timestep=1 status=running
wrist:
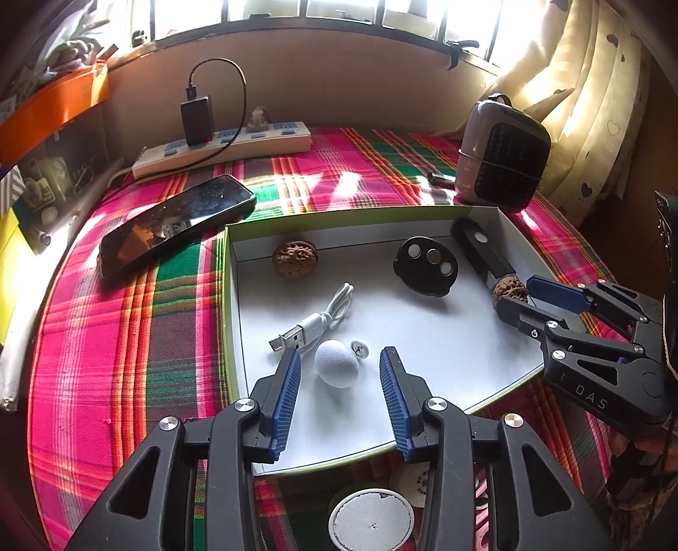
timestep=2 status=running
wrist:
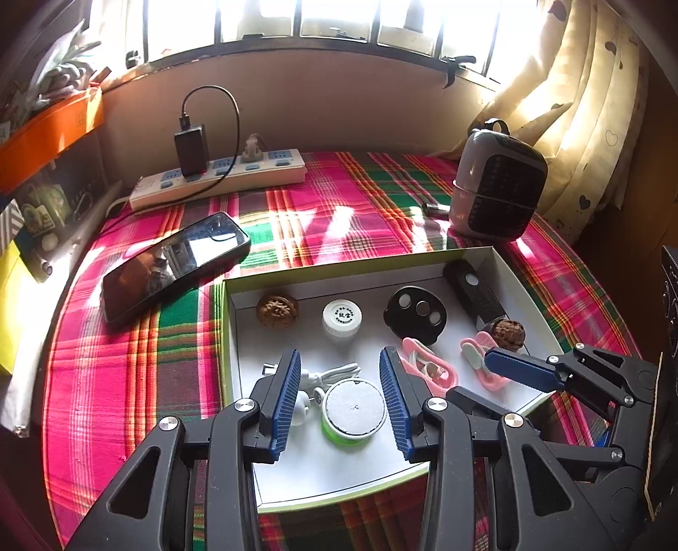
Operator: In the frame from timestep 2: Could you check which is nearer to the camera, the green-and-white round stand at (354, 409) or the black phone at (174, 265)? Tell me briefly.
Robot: The green-and-white round stand sits closer.
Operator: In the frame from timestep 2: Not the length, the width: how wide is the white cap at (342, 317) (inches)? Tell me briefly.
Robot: 1.1 inches or so.
